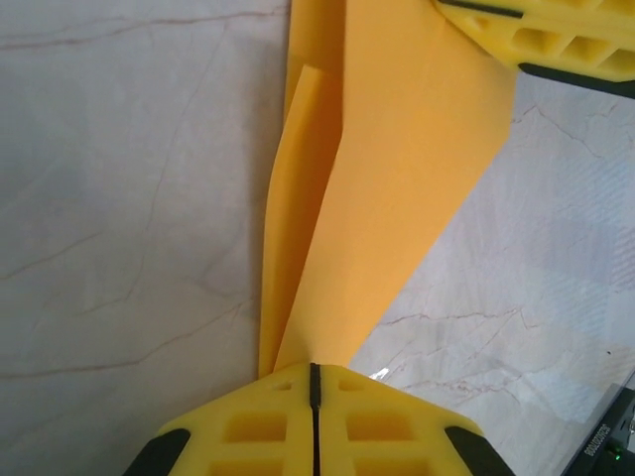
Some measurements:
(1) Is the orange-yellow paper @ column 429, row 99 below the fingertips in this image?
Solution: no
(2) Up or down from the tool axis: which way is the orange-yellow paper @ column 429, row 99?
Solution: up
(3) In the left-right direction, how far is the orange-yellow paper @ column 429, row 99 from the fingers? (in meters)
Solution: 0.031 m right
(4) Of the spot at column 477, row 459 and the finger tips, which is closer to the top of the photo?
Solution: the finger tips
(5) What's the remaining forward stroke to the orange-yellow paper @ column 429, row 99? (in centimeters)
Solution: ~4.3 cm
